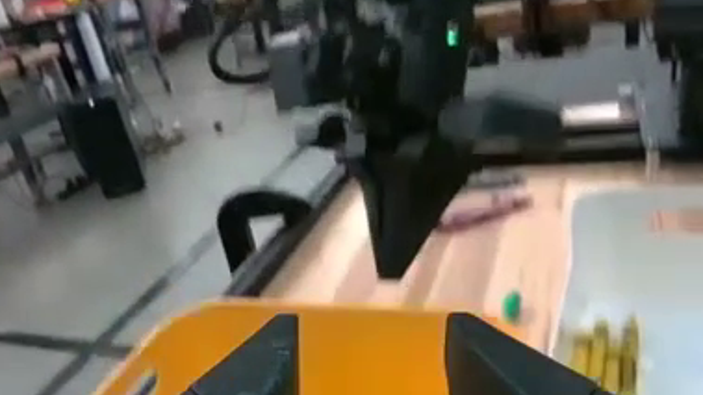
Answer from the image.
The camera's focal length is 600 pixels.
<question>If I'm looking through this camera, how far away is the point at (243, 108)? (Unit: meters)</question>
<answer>The depth is 4.738 meters.</answer>
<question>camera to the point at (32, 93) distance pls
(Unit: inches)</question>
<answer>About 149.4 inches.</answer>
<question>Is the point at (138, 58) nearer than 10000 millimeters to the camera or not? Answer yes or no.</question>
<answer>yes</answer>
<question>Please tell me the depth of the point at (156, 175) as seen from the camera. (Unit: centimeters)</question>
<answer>371.4 centimeters, roughly.</answer>
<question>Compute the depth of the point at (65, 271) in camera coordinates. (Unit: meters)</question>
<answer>2.661 meters, roughly.</answer>
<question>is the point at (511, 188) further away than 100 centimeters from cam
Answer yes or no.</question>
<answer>no</answer>
